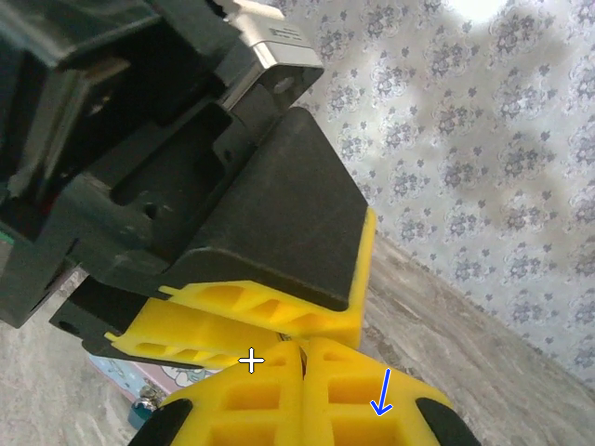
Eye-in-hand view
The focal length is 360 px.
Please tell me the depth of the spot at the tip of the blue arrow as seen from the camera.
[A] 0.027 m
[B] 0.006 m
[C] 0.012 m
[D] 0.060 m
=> D
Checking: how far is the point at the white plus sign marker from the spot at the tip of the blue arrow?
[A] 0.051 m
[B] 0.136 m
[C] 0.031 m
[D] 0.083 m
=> C
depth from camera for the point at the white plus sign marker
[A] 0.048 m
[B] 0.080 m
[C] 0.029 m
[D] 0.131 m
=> B
